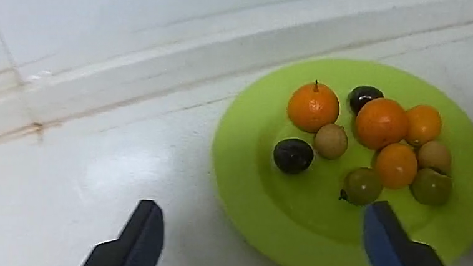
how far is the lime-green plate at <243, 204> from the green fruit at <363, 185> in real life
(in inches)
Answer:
3.2 in
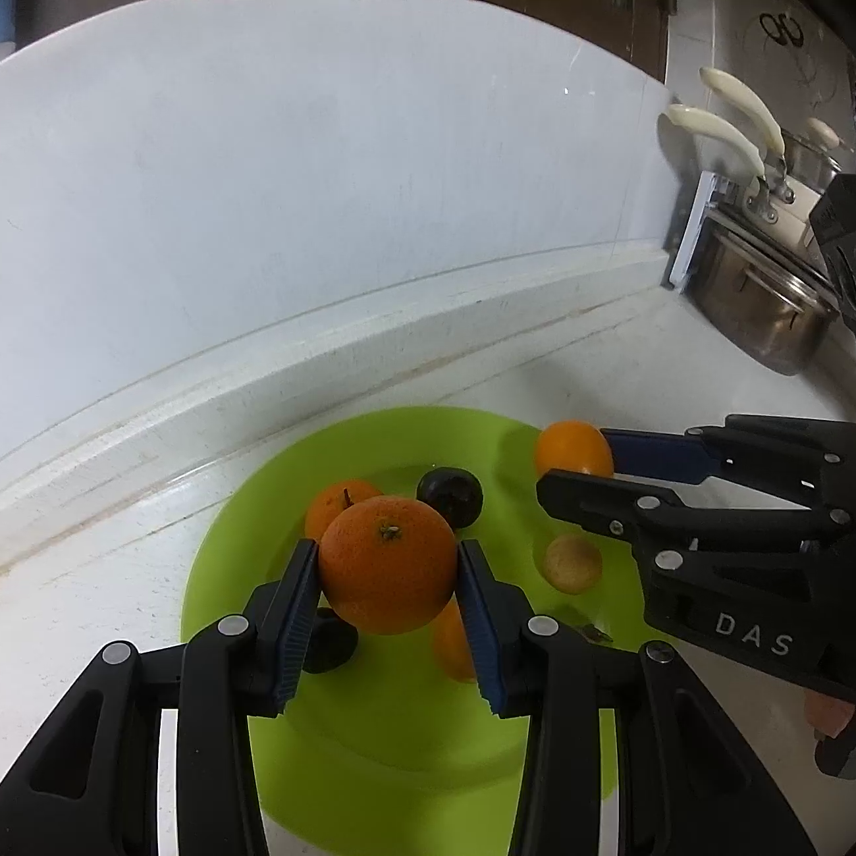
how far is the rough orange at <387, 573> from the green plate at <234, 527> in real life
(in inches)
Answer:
4.1 in
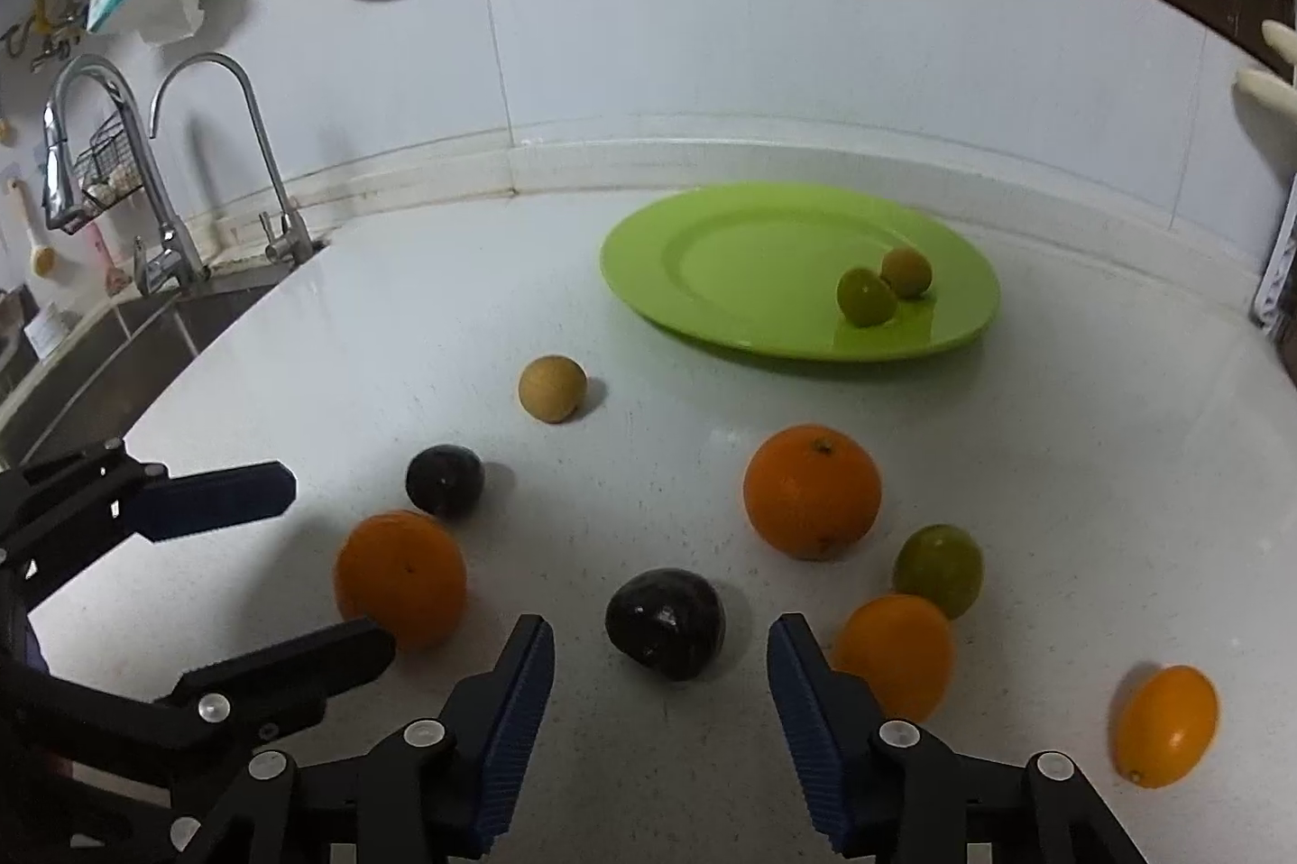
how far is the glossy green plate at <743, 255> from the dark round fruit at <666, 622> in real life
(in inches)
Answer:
9.3 in
